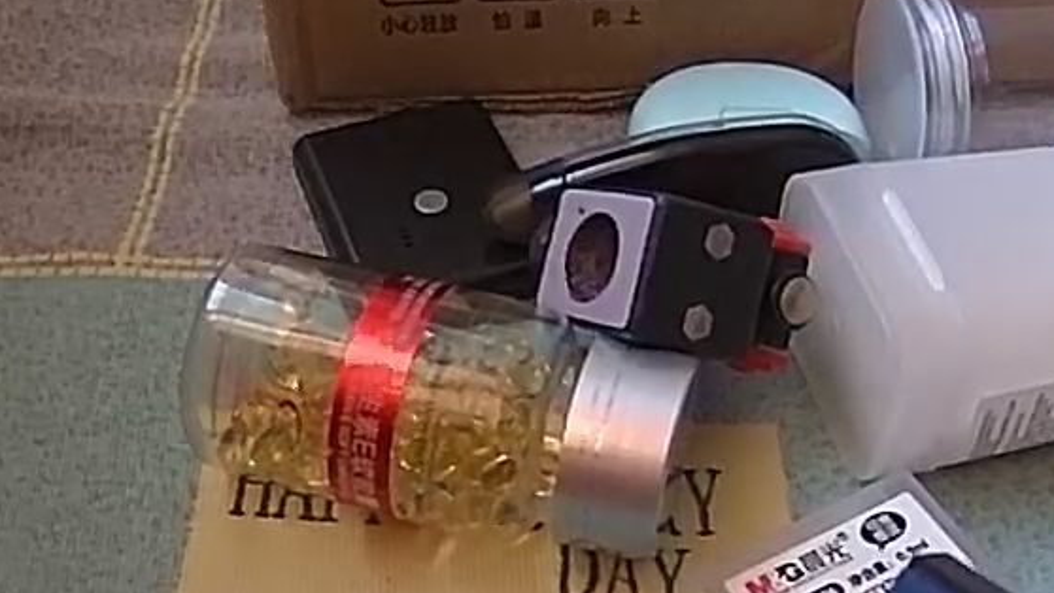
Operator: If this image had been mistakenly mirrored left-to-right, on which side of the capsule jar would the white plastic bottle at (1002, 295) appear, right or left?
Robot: Left
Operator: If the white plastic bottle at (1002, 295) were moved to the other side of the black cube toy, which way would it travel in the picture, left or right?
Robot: Left
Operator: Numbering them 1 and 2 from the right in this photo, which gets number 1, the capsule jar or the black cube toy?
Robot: The black cube toy
